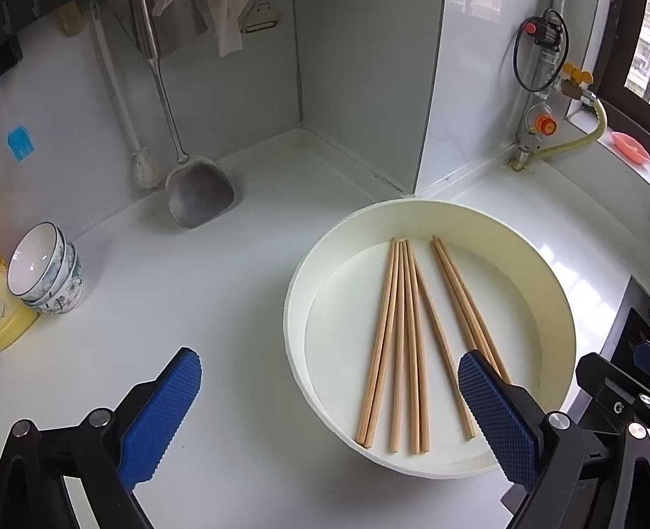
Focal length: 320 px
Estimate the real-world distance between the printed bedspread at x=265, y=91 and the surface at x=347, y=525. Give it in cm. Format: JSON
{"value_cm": null}
Check whether the camera can see a round cream basin. Format: JSON
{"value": true}
Give me the range from the camera to the surface at x=417, y=78. Give it in cm. Format: JSON
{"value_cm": 30.3}
